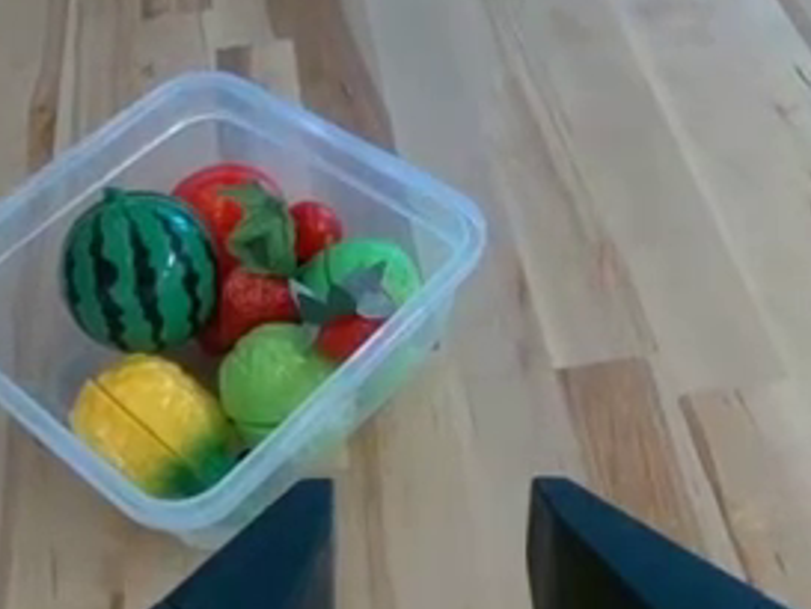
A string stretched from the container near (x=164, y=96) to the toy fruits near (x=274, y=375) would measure 15.5 cm.
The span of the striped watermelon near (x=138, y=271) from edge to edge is 5.7 cm.
